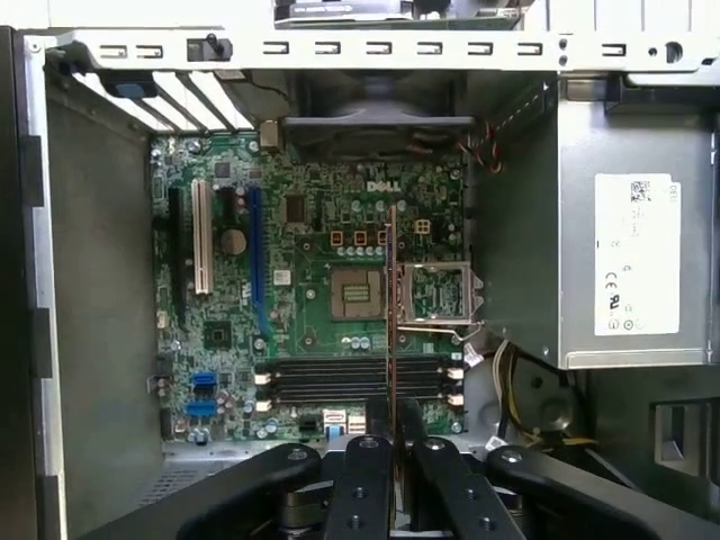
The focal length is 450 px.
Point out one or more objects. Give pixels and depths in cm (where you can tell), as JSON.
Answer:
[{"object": "ram", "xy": [392, 304]}, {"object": "green motherboard", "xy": [305, 259], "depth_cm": 35.2}, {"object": "CPU socket", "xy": [358, 295], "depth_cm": 35.4}]

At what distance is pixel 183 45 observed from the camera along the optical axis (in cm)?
18.8

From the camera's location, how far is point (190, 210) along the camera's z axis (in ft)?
1.14

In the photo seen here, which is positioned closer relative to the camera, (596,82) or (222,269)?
(596,82)

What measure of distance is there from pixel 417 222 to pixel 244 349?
17.0cm

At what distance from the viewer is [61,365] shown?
9.53 inches

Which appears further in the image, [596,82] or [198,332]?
[198,332]

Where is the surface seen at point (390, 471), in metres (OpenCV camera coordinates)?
(0.007, 0.045, 0.101)

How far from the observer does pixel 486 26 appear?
288 millimetres

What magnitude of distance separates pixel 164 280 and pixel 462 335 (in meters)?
0.24

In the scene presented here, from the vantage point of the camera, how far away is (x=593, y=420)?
1.180ft

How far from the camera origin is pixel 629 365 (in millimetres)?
218

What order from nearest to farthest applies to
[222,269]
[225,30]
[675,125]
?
1. [225,30]
2. [675,125]
3. [222,269]

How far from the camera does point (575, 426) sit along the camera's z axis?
372mm

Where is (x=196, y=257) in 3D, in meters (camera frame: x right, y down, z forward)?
(-0.125, -0.013, 0.337)

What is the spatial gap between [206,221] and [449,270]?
0.631ft

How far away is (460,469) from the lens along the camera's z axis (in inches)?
3.95

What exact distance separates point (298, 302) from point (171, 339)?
0.11 m
